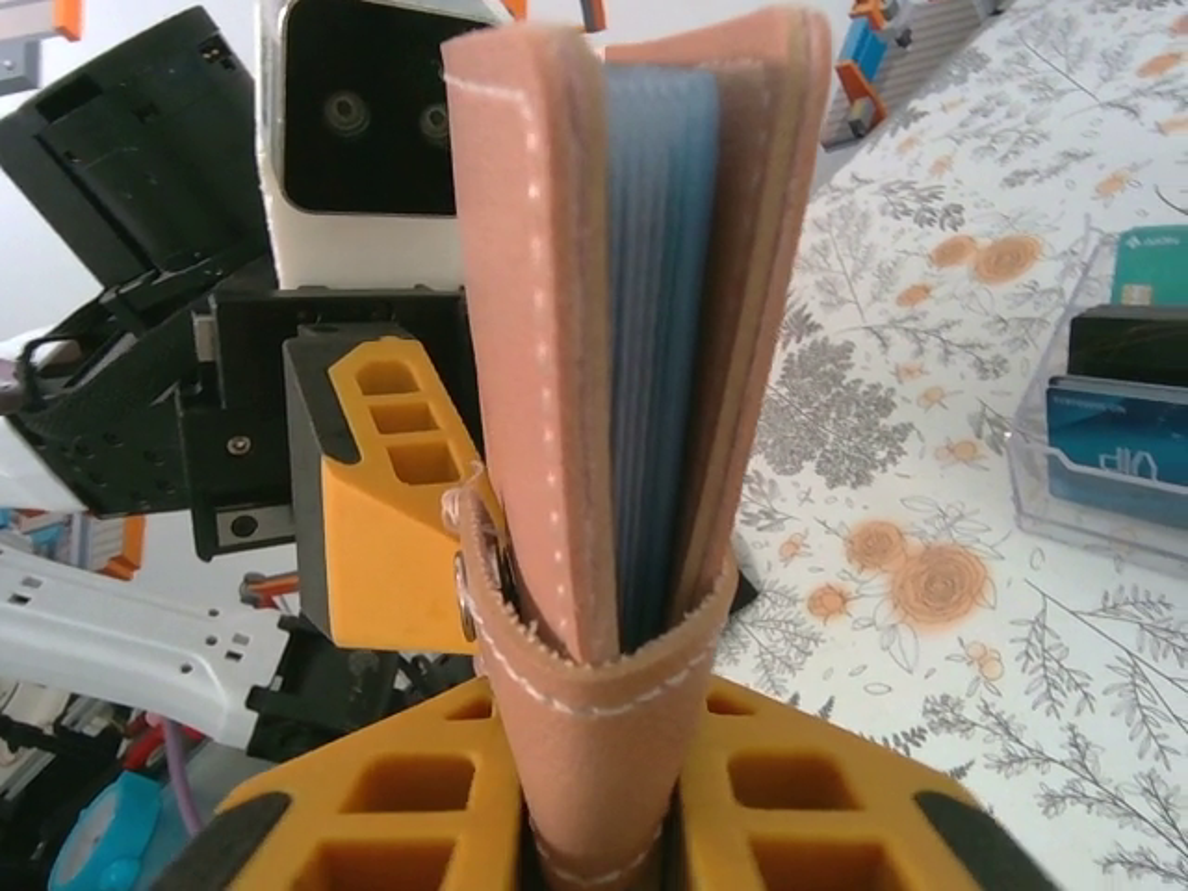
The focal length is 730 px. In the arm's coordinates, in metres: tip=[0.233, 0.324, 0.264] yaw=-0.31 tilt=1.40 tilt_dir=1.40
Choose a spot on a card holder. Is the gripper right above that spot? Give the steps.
Card holder: pixel (541, 336)
Spot straight below the gripper: below the picture
Offset right in the picture: about 0.035 m
Offset up in the picture: about -0.010 m, after correcting for the viewing angle (in raw pixels, the point is above the landing spot)
Picture right, in the arm's axes = (cos(yaw), sin(yaw)) = (cos(-0.31), sin(-0.31)) = (0.952, -0.305)
Picture up, in the arm's axes = (-sin(yaw), cos(yaw)) = (0.305, 0.952)
Move = offset right * picture right + offset up * picture up = 0.035 * (0.952, -0.305) + (-0.010) * (0.305, 0.952) = (0.030, -0.020) m
Target = tip + move = (0.233, 0.324) + (0.030, -0.020) = (0.263, 0.304) m
Distance to move = sqrt(0.030^2 + (-0.020)^2) = 0.036 m
Lined up (within 0.02 m)? 0.036 >= 0.02, so no
